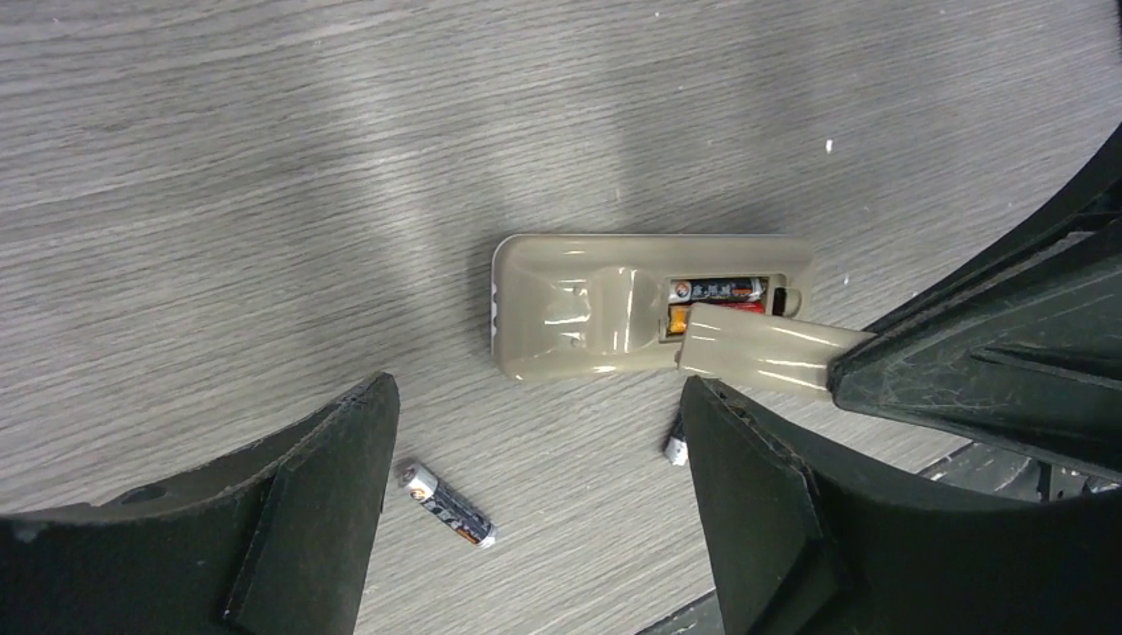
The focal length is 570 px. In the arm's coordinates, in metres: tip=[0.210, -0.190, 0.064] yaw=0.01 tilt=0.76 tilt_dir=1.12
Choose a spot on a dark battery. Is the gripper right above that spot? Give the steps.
Dark battery: pixel (430, 492)
Going straight down, the gripper lands at: (502, 351)
Gap right in the picture ≈ -0.024 m
Gap up in the picture ≈ -0.049 m
Picture right, in the arm's axes = (cos(yaw), sin(yaw)) = (cos(0.01), sin(0.01)) = (1.000, 0.010)
Picture up, in the arm's axes = (-sin(yaw), cos(yaw)) = (-0.010, 1.000)
Move = gap right × picture right + gap up × picture up = -0.024 × (1.000, 0.010) + (-0.049) × (-0.010, 1.000) = (-0.024, -0.049) m
Goal = tip + move = (0.210, -0.190) + (-0.024, -0.049) = (0.186, -0.239) m
Length of the move = √((-0.024)² + (-0.049)²) = 0.055 m
Lined up (within 0.02 m)? 0.055 ≥ 0.02, so no
